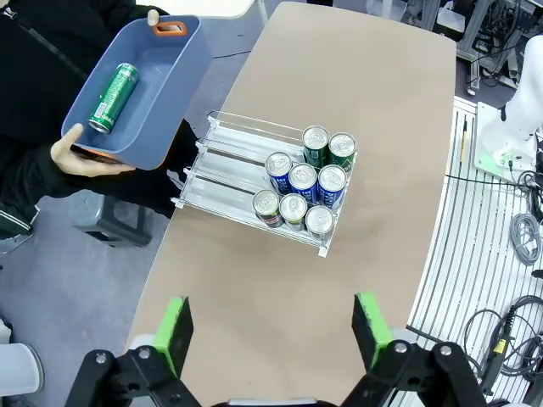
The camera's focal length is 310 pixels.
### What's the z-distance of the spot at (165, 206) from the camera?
Looks like 1005 millimeters.

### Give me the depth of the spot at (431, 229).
Somewhere near 623 millimeters.

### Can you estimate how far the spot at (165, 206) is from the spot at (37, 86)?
636 millimeters

